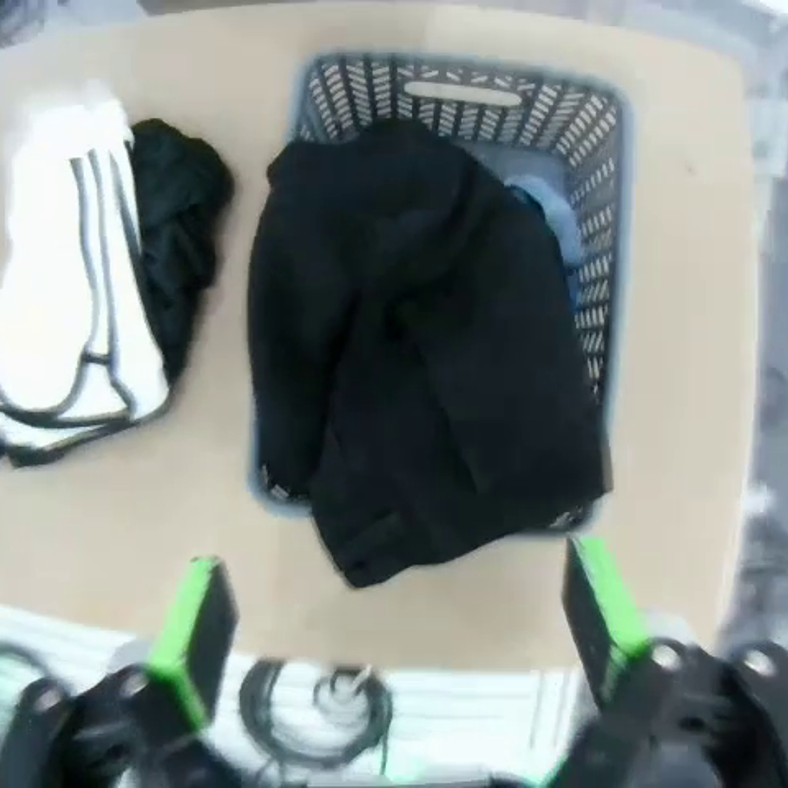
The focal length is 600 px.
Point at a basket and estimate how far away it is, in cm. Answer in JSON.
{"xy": [529, 122], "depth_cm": 42.0}
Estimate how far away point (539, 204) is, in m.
0.386
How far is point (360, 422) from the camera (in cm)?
31.2
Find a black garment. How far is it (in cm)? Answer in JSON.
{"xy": [427, 409], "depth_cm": 29.6}
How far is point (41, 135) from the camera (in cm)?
45.5
